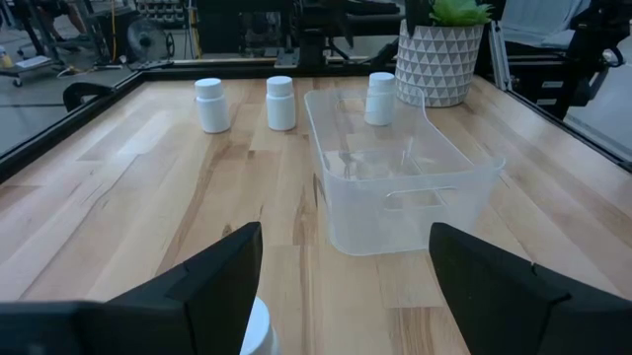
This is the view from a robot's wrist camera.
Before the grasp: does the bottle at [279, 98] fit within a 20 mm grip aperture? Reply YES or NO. NO
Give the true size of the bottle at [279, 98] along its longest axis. around 82 mm
